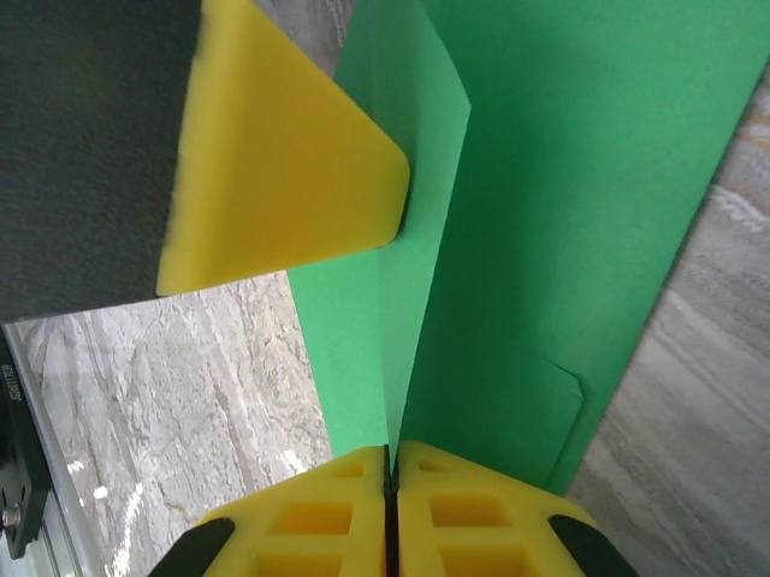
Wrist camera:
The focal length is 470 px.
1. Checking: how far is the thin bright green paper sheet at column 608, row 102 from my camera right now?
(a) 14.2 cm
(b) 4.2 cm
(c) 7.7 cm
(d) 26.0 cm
c
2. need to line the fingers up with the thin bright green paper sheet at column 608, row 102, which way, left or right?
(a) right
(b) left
a
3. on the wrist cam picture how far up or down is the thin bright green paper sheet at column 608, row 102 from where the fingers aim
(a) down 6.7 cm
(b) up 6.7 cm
b
